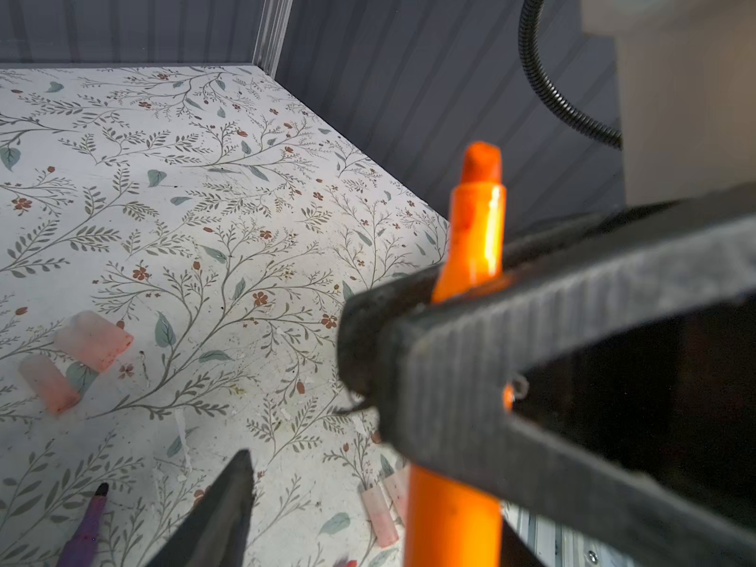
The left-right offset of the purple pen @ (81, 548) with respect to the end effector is 14 cm to the left.
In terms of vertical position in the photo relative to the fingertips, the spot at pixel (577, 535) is further down.
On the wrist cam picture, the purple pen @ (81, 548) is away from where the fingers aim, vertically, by 10 cm down.
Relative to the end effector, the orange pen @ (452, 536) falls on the right.
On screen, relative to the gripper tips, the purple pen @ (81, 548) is lower.
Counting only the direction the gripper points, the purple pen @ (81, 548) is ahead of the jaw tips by 3 cm.
